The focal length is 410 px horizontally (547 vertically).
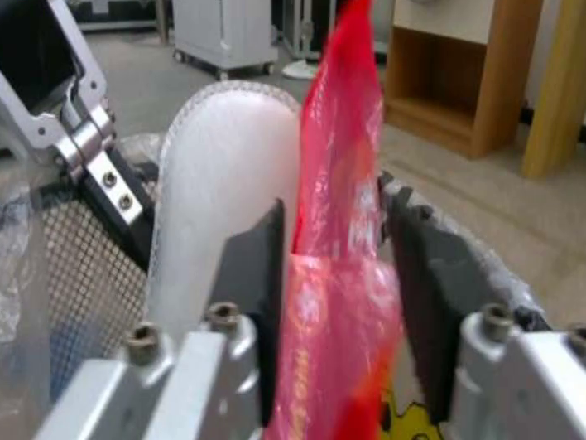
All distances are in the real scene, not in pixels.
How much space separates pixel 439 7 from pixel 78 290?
4.470 feet

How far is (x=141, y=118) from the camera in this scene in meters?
1.575

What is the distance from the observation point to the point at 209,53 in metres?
2.070

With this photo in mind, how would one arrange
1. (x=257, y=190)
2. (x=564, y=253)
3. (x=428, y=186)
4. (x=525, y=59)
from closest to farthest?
(x=257, y=190)
(x=564, y=253)
(x=428, y=186)
(x=525, y=59)

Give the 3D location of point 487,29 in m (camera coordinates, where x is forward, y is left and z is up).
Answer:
(1.240, -0.607, 0.445)

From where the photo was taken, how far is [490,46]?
123.9 cm

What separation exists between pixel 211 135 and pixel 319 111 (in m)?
0.073

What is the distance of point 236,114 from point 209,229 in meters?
0.044

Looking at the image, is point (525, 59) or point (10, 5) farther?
point (525, 59)

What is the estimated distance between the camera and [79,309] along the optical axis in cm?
21.8

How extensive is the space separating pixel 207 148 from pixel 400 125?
1.429m

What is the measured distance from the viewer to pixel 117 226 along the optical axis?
0.646ft

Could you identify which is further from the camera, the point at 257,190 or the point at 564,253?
the point at 564,253

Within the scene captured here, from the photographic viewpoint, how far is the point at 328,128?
0.142 m

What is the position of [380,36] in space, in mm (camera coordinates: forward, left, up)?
(2412, -524, 824)

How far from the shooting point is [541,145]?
47.61 inches

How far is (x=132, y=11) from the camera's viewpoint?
306.9cm
